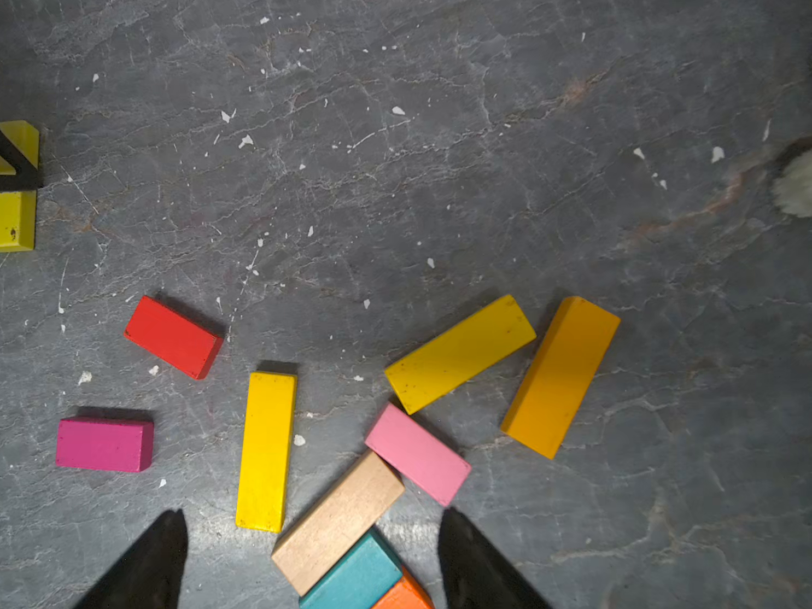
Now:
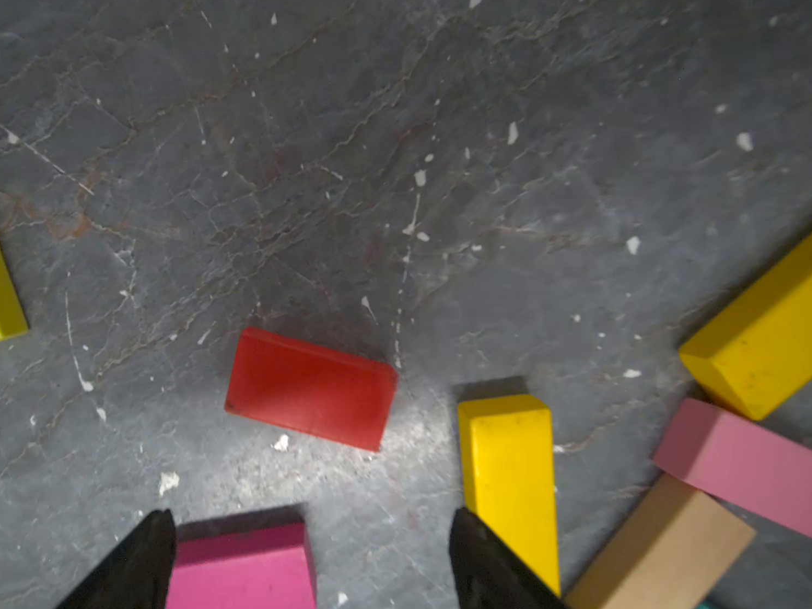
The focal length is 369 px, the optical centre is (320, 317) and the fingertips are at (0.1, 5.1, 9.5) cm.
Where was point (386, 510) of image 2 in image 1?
[202, 428]
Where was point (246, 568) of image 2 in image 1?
[106, 431]
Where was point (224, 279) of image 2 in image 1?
[148, 270]
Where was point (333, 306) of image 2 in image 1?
[201, 298]
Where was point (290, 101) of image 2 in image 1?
[204, 192]
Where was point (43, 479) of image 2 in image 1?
[19, 358]
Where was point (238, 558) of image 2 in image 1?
[105, 424]
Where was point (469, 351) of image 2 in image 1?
[268, 342]
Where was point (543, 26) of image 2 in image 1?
[333, 184]
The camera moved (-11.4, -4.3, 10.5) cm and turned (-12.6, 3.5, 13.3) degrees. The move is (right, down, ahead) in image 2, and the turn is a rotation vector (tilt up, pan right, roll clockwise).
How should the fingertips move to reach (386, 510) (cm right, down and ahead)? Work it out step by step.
In image 1: (202, 428)
Lens distortion: small
Without the rotation = (202, 428) rotated by (12.6, -3.5, -13.3) degrees = (202, 371)
Shift in x = 202 − 386 = -184 px
Pixels from centre = 202 − 320 = -118 px
Depth = (focal length × move right − pixels from centre × move ahead) ÷ shift = (369 × (-11.4) − (-118) × 10.5) ÷ (-184) = (-4206.6 − (-1239)) ÷ (-184) = -2967.6 ÷ (-184) = 16.1 cm
Right of the camera ≈ 2.9 cm
Down from the camera ≈ 7.9 cm
Offset = (right, down, depth) − fingertips = (2.9, 7.9, 16.1) − (0.1, 5.1, 9.5) = (2.8, 2.8, 6.6) cm
Would the fingertips close on that exact spot? no
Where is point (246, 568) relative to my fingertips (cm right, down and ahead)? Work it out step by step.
In image 1: (106, 431)
Lens distortion: small
Without the rotation = (106, 431) rotated by (12.6, -3.5, -13.3) degrees = (111, 396)
Shift in y = 396 − 568 = -172 px
Pixels from centre = 396 − 317 = 79 px
Depth = (focal length × move down − pixels from centre × move ahead) ÷ shift = (369 × (-4.3) − 79 × 10.5) ÷ (-172) = (-1586.7 − 829.5) ÷ (-172) = -2416.2 ÷ (-172) = 14.0 cm
Right of the camera ≈ -2.8 cm
Down from the camera ≈ 8.9 cm
Offset = (right, down, depth) − fingertips = (-2.8, 8.9, 14.0) − (0.1, 5.1, 9.5) = (-2.9, 3.8, 4.5) cm
Would the fingertips close on that exact spot? no
